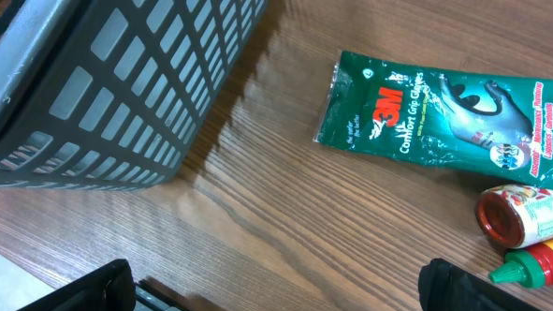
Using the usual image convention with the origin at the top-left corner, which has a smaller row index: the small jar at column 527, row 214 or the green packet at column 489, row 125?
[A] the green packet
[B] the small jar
[A]
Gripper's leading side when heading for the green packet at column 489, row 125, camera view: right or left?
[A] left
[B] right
[B]
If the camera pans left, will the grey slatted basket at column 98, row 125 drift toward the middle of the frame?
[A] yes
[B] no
[A]
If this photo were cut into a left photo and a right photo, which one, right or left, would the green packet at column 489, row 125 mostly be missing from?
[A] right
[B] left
[B]
